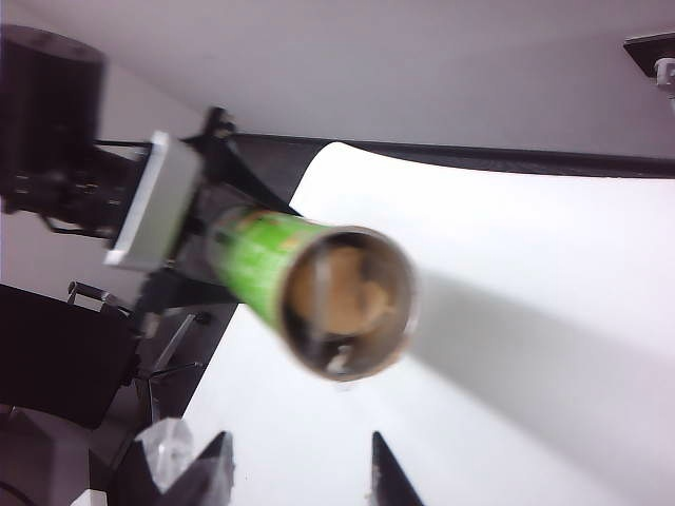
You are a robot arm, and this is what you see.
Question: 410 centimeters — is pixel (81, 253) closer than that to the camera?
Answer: yes

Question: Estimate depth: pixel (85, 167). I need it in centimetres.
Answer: 31.1 centimeters

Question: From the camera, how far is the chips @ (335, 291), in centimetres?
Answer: 21.8 centimeters

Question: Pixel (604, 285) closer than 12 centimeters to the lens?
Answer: no

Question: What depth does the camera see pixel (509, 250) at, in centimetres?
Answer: 35.0 centimeters

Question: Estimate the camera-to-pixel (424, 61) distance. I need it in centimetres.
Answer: 105.7 centimeters

